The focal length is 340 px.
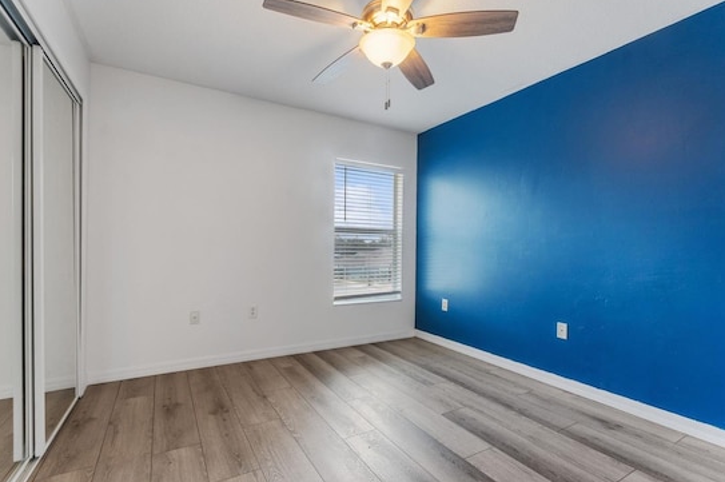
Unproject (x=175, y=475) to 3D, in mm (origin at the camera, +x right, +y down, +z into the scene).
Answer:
(-866, 1090, 1538)

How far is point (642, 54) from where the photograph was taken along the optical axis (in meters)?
2.23

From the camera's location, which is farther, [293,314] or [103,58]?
[293,314]

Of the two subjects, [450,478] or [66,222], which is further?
[66,222]

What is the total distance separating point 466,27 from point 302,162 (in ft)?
6.80

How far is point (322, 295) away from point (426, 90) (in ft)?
7.17

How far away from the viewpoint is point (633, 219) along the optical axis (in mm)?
2272

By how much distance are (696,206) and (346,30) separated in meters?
2.35

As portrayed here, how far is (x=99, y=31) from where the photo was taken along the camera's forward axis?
217cm

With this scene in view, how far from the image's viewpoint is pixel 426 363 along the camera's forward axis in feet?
10.2

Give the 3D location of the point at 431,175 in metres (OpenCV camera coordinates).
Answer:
(0.80, -0.75, 3.92)

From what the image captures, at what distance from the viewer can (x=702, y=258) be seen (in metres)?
1.99

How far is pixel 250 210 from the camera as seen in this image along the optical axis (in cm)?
313

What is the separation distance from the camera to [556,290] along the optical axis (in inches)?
106

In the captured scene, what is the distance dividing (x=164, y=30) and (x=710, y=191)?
344 cm

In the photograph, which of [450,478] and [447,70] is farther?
[447,70]

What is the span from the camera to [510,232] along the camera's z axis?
3040mm

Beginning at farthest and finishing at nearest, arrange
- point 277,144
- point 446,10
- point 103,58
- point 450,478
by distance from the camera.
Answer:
point 277,144, point 103,58, point 446,10, point 450,478

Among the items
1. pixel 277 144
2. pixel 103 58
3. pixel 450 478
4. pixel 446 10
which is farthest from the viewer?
pixel 277 144

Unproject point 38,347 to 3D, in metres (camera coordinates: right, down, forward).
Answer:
(-1.55, 0.51, 1.59)

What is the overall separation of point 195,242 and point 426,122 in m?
2.66

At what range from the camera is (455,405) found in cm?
230

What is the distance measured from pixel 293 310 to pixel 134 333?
1.32 metres
